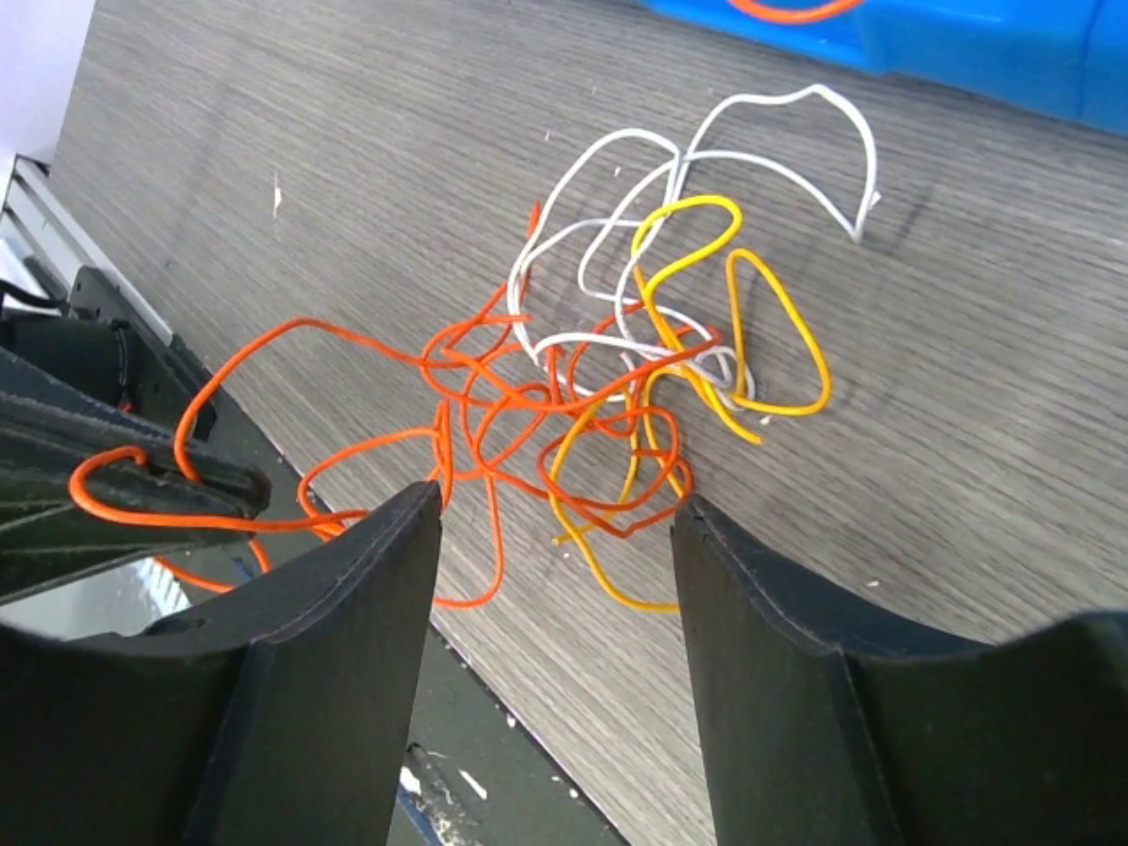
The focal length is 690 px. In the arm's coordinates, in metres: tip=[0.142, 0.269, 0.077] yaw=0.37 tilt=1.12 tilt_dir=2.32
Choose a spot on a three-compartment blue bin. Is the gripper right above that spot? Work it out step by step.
Three-compartment blue bin: at (1051, 57)
Spot straight below the gripper: (687, 506)
Offset right in the image ≈ 0.094 m
Offset up in the image ≈ 0.075 m
Image right, in the arm's axes = (cos(yaw), sin(yaw)) = (cos(0.37), sin(0.37)) = (0.932, 0.362)
Image up, in the arm's axes = (-sin(yaw), cos(yaw)) = (-0.362, 0.932)
Move = offset right × image right + offset up × image up = 0.094 × (0.932, 0.362) + 0.075 × (-0.362, 0.932) = (0.060, 0.104) m
New position = tip + move = (0.142, 0.269) + (0.060, 0.104) = (0.202, 0.373) m
Length of the move = √(0.060² + 0.104²) = 0.120 m
Lined up (within 0.02 m)? 0.120 ≥ 0.02, so no
